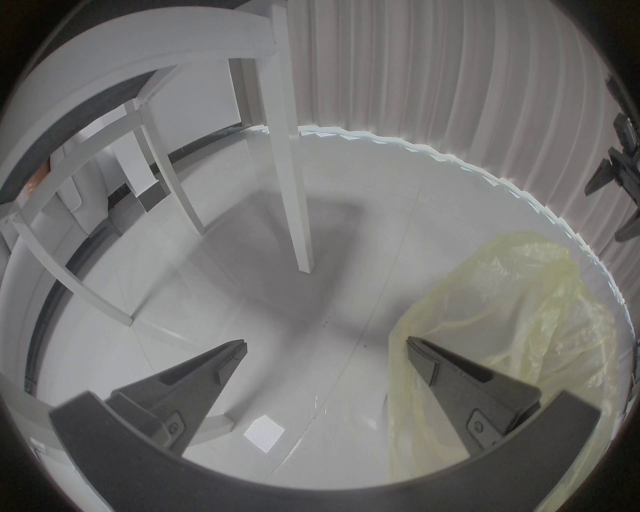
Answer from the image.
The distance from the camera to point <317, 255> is 40 centimetres.
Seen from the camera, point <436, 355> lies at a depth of 6 centimetres.
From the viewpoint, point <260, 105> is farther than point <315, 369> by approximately 96 centimetres.
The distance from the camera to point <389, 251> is 40 centimetres.
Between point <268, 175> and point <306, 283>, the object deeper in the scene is point <268, 175>.
